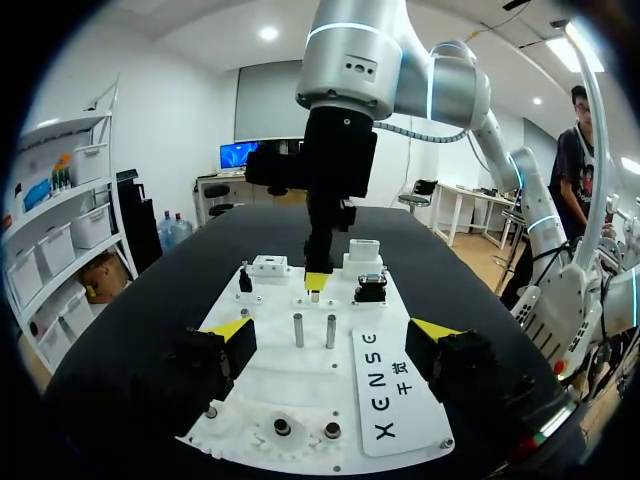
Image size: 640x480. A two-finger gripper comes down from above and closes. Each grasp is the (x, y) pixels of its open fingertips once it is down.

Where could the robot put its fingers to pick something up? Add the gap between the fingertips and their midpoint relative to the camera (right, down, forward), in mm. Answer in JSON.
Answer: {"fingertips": [[224, 296], [268, 285]], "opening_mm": 62, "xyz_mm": [-108, 62, 257]}

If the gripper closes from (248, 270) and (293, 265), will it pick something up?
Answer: Yes

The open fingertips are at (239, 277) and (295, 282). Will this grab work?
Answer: No

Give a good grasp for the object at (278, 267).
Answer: [[246, 268], [298, 272]]

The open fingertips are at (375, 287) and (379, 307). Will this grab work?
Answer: Yes

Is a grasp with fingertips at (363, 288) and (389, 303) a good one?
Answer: Yes

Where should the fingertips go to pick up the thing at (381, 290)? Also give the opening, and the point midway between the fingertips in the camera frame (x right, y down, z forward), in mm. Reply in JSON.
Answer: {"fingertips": [[354, 283], [384, 311]], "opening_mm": 68, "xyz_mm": [49, 66, 259]}

